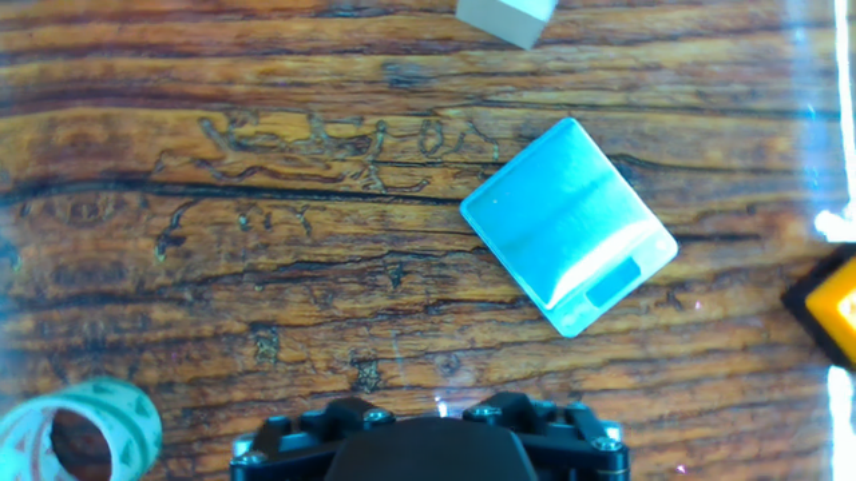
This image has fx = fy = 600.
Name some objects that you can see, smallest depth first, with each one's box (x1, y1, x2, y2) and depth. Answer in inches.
- green tape roll: [0, 378, 162, 481]; 15.9 in
- silver digital scale: [461, 119, 678, 337]; 16.8 in

